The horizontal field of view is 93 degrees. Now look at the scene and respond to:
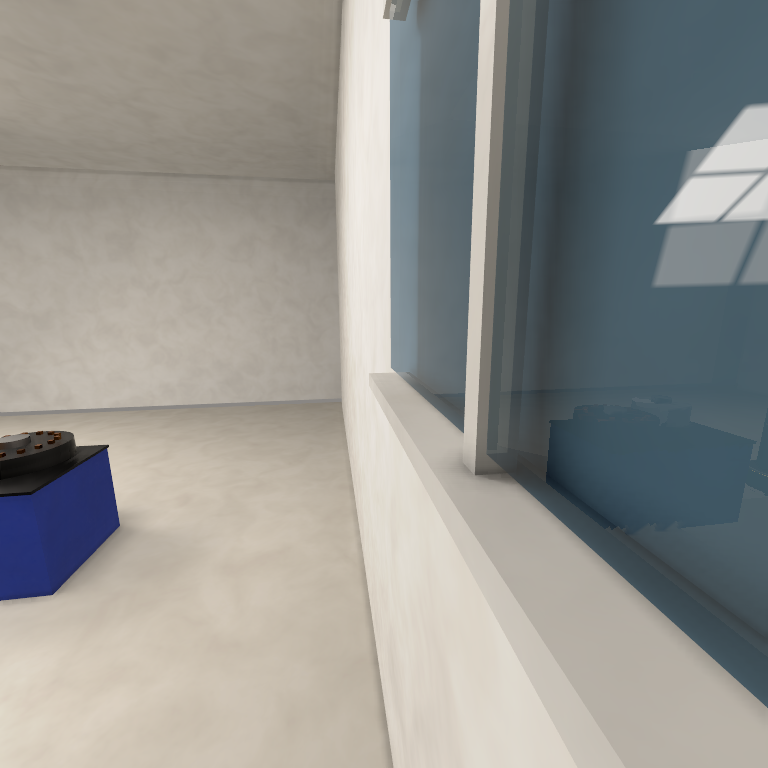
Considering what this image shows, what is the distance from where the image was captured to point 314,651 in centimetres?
193.3

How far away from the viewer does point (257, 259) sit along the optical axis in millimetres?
6805

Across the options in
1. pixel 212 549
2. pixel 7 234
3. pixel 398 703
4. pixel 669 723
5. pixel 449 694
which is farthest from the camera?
pixel 7 234

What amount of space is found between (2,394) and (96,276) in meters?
2.792

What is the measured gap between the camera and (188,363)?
6.981 metres

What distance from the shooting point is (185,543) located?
284.5cm

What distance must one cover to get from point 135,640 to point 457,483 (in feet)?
8.497

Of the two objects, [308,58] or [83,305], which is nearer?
[308,58]

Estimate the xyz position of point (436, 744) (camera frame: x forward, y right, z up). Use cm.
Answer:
(75.6, 10.9, -75.1)

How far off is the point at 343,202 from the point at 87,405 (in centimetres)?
648.9

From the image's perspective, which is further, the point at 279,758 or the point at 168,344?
the point at 168,344

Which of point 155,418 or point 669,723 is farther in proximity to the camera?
point 155,418

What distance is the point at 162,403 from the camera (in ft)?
23.139

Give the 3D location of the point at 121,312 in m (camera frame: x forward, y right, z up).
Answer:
(6.639, -4.804, 1.309)

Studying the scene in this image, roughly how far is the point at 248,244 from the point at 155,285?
1844mm

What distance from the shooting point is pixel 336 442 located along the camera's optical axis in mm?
5014

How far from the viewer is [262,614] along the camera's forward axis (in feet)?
7.126

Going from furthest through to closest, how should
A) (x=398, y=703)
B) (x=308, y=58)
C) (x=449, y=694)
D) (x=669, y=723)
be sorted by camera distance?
(x=308, y=58) → (x=398, y=703) → (x=449, y=694) → (x=669, y=723)

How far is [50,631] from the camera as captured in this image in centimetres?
206.6

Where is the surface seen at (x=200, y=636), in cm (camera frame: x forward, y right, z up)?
(202.8, -102.6, -141.1)

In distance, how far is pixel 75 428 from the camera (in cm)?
570.1

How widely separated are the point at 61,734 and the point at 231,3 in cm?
460.2

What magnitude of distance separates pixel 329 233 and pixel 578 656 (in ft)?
24.482
